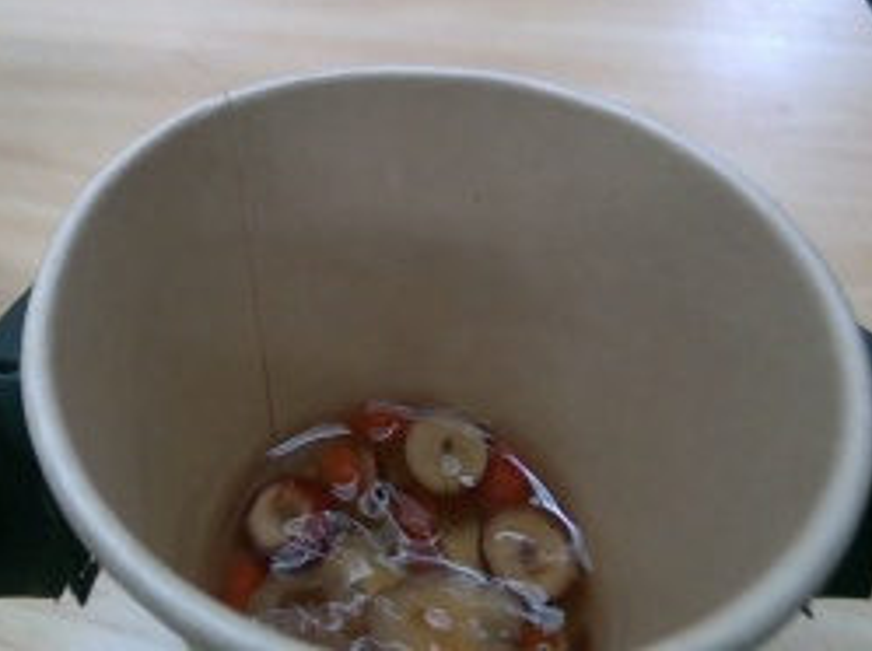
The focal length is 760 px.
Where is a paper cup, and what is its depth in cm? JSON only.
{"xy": [450, 337], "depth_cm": 12.8}
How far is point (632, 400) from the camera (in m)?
0.097
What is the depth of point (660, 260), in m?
0.092
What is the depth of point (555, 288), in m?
0.108
